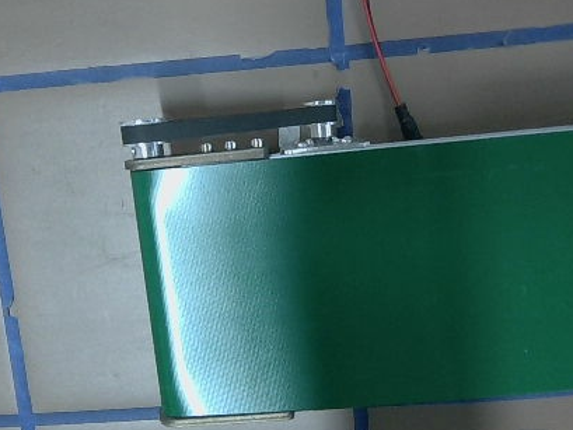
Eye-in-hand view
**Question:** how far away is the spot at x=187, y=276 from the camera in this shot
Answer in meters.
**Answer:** around 0.37m

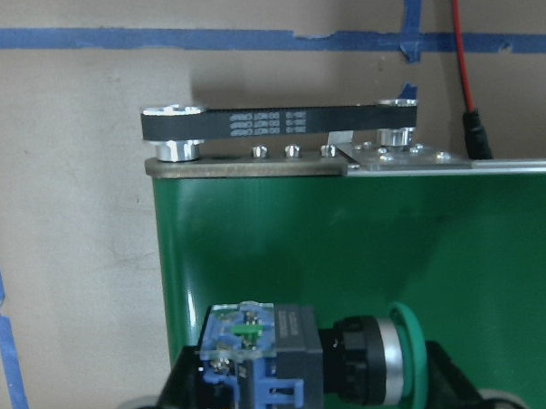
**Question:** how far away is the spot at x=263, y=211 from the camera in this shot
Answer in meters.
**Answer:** around 0.17m

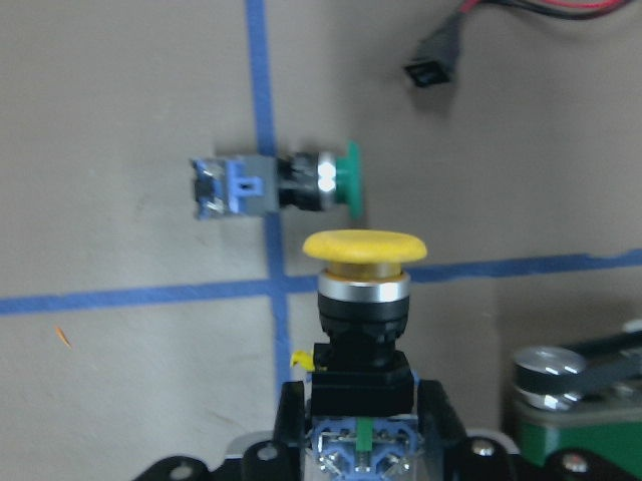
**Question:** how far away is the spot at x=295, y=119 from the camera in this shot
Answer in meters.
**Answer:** around 0.25m

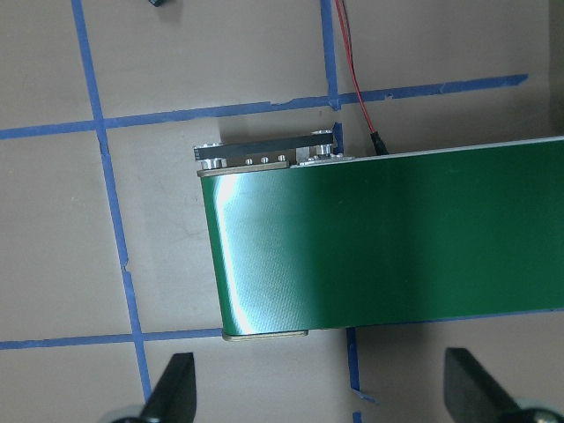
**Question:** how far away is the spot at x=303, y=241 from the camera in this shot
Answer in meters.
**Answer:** around 0.36m

